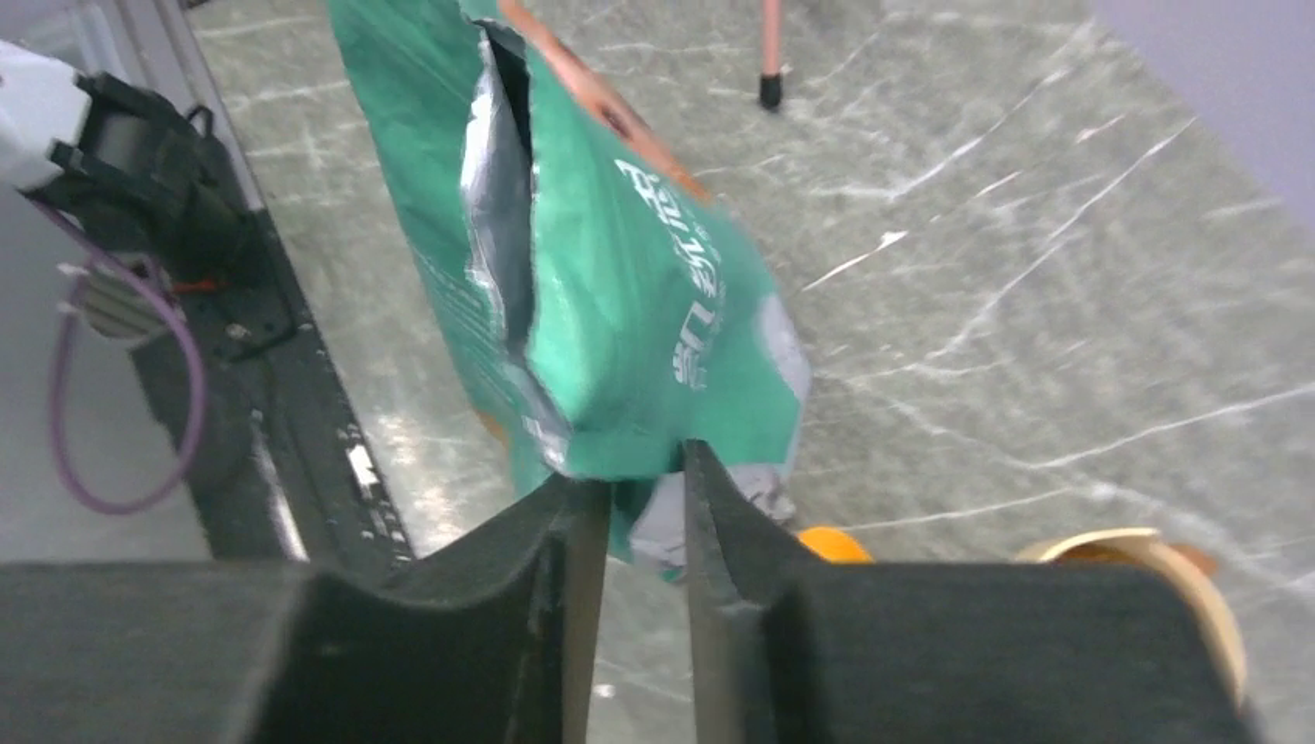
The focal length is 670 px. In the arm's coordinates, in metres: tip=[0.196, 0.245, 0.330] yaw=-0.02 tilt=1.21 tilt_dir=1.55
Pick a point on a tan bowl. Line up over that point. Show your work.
Tan bowl: pixel (1134, 546)
Spot straight below the gripper: (669, 554)
Gap right in the image ≈ 0.279 m
Gap up in the image ≈ -0.001 m
Image right, in the arm's axes = (cos(yaw), sin(yaw)) = (cos(-0.02), sin(-0.02)) = (1.000, -0.020)
Image up, in the arm's axes = (-sin(yaw), cos(yaw)) = (0.020, 1.000)
Move = gap right * image right + gap up * image up = 0.279 * (1.000, -0.020) + (-0.001) * (0.020, 1.000) = (0.279, -0.007) m
New position = tip + move = (0.196, 0.245) + (0.279, -0.007) = (0.475, 0.238) m
Distance to move = sqrt(0.279^2 + (-0.007)^2) = 0.279 m
Lined up already (within 0.02 m)? 0.279 >= 0.02, so no
